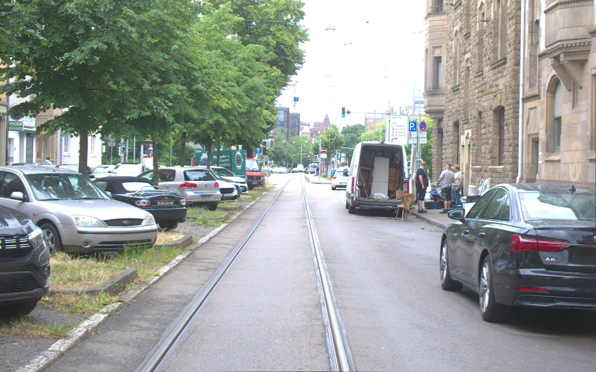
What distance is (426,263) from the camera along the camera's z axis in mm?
18249

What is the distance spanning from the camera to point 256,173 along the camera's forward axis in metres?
61.8

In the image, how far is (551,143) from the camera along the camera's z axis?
29.5 meters

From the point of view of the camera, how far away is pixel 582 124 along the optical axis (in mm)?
26211

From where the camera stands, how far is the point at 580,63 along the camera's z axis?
2516 cm

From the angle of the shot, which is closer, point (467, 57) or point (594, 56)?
point (594, 56)

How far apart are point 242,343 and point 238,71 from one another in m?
22.6

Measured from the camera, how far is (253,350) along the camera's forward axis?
351 inches

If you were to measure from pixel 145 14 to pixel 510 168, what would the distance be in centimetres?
1688

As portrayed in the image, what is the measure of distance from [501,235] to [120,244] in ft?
23.2

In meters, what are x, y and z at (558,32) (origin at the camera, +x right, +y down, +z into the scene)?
(6.46, -3.65, 26.15)

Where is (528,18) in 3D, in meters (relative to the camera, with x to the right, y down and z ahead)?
(7.06, -4.94, 32.30)

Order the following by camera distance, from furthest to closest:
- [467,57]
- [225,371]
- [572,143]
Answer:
[467,57] > [572,143] > [225,371]

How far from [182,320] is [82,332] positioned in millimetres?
1745

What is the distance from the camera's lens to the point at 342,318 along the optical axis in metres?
11.0

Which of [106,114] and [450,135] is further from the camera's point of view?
[450,135]

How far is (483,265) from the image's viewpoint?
11749 mm

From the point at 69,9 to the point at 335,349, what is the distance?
40.4 ft

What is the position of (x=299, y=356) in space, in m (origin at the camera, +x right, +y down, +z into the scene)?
(0.03, 1.42, 8.72)

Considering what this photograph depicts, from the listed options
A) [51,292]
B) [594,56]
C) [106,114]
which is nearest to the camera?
[51,292]

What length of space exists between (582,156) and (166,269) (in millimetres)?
14341

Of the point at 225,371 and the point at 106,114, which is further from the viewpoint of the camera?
the point at 106,114

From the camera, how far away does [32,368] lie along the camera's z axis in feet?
24.9
